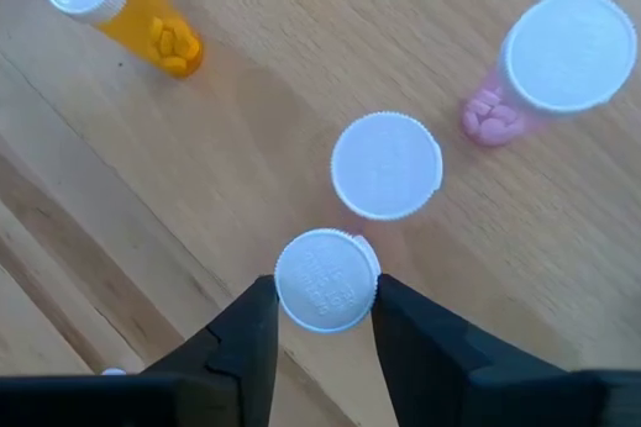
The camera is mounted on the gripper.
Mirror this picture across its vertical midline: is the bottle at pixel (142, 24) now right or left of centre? Right.
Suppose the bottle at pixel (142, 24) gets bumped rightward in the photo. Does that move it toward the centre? Yes.
